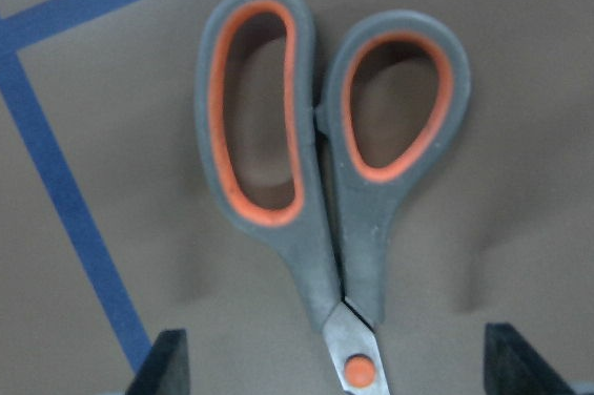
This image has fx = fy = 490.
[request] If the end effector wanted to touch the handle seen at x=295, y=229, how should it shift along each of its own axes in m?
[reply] left 0.012, then up 0.040, then back 0.012
